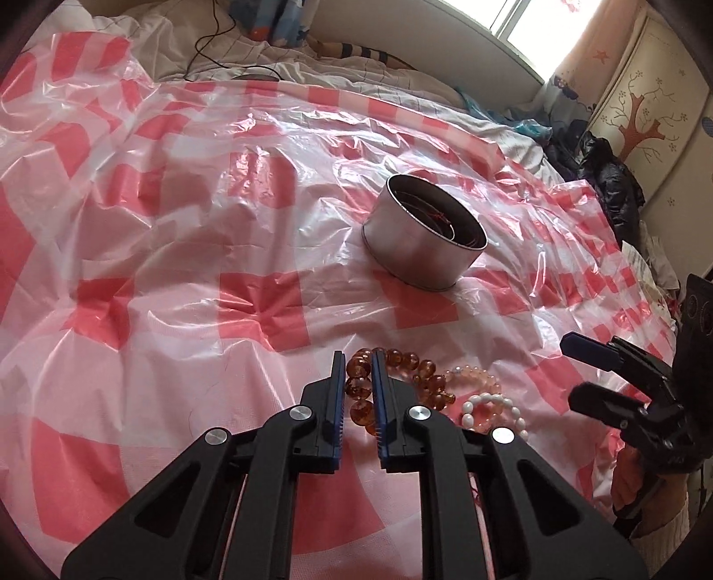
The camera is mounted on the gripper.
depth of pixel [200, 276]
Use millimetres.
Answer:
~151 mm.
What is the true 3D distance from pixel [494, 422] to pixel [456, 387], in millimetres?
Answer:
~39 mm.
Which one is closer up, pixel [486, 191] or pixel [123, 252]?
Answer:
Pixel [123, 252].
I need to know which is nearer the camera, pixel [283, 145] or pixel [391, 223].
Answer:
Pixel [391, 223].
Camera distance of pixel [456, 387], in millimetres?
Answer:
~169 mm.
